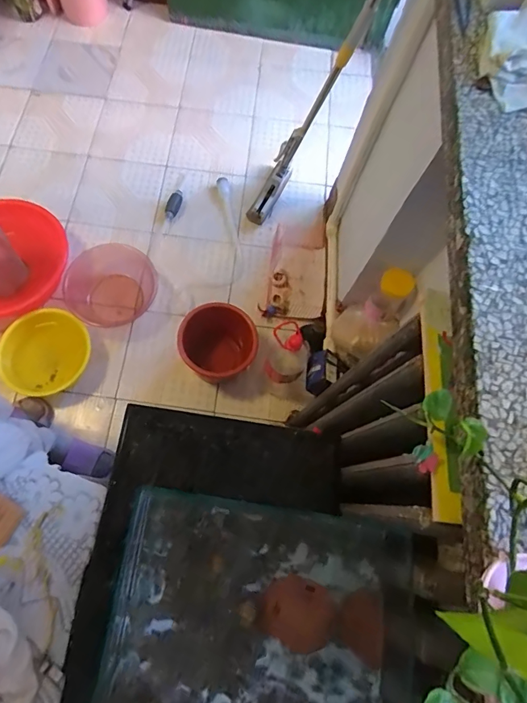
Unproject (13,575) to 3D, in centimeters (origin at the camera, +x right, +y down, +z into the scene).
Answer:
(-37.8, 33.5, 61.4)

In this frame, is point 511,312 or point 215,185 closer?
point 511,312

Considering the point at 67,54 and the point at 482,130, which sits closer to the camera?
the point at 482,130

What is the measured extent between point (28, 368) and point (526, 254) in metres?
1.204

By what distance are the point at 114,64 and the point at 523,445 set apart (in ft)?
5.982

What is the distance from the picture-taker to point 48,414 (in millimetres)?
1190

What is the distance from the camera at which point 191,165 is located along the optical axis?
1.493 meters

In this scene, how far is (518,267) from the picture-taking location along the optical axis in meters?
0.482

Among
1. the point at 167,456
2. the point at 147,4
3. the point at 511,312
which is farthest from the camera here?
the point at 147,4

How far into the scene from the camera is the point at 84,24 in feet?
5.154

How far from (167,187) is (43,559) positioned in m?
1.223

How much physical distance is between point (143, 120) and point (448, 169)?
4.306 feet

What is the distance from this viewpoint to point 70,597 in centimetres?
61.5

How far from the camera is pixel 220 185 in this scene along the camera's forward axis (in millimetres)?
1498

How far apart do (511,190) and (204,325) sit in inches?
37.48

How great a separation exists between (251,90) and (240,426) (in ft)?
4.609

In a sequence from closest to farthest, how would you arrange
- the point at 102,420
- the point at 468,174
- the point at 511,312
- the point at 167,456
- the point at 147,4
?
1. the point at 511,312
2. the point at 468,174
3. the point at 167,456
4. the point at 102,420
5. the point at 147,4

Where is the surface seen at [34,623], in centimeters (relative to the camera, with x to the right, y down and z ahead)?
(-33.3, 39.1, 59.4)

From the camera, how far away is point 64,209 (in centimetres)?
140.5

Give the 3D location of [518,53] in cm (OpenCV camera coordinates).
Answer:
(29.1, -34.6, 53.0)

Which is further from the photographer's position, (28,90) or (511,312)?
(28,90)

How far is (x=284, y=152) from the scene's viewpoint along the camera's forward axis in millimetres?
1340

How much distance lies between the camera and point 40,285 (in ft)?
4.164
